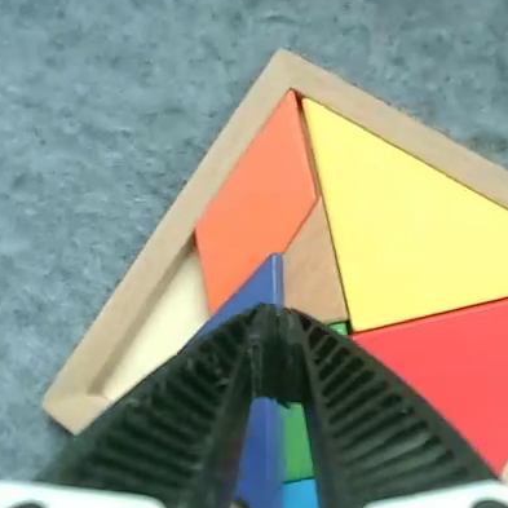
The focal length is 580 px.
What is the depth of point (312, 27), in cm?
18.6
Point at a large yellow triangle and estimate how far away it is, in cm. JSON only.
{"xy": [425, 246], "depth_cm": 15.7}
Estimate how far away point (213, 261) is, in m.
0.162
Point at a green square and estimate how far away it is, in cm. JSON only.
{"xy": [296, 442], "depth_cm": 14.7}
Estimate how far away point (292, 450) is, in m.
0.147
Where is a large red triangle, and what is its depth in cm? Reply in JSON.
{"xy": [484, 362], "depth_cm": 14.9}
